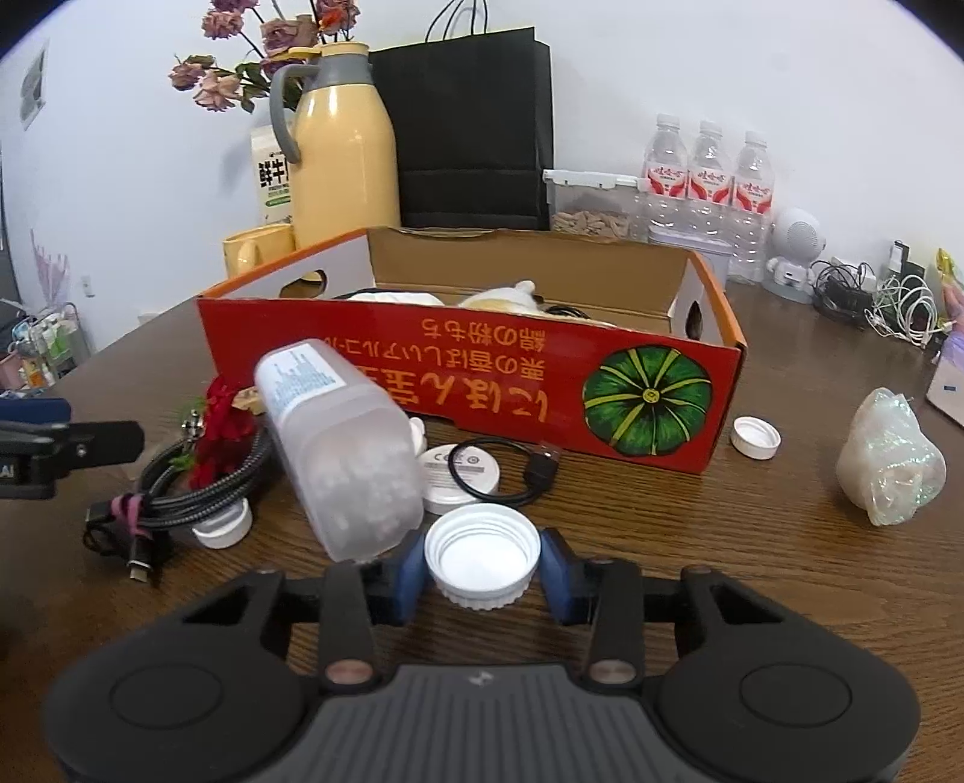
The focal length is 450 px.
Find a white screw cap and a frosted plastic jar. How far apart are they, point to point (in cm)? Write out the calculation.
White screw cap: at (480, 556), depth ~ 13.6 cm
Frosted plastic jar: at (341, 445), depth ~ 14.1 cm
Offset across the image ~ 5.7 cm
Depth offset = 14.1 - 13.6 = 0.5 cm
Total distance = sqrt(offset across the image**2 + depth offset**2) = sqrt(5.7**2 + 0.5**2) = 5.7 cm
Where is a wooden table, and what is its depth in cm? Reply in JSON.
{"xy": [692, 530], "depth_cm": 17.6}
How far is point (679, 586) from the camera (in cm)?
8.8
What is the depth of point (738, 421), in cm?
22.6
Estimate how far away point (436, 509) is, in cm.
18.6
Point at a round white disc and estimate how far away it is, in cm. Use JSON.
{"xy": [461, 472], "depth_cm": 19.4}
